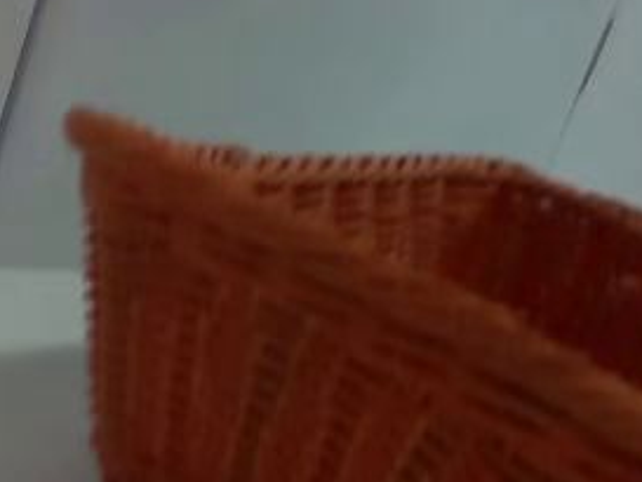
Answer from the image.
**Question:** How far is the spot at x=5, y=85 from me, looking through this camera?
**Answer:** 55.0 cm

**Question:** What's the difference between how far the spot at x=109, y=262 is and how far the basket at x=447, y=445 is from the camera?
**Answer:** 5.5 cm

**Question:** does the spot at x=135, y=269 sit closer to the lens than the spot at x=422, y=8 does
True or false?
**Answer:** True

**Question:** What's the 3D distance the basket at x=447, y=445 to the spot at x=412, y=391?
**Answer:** 1.5 cm

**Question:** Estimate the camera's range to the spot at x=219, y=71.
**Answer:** 62.6 cm

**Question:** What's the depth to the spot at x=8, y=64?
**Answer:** 54.6 cm

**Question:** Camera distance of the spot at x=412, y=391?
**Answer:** 34.1 cm

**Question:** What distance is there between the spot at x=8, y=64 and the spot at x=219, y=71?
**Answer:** 11.0 cm

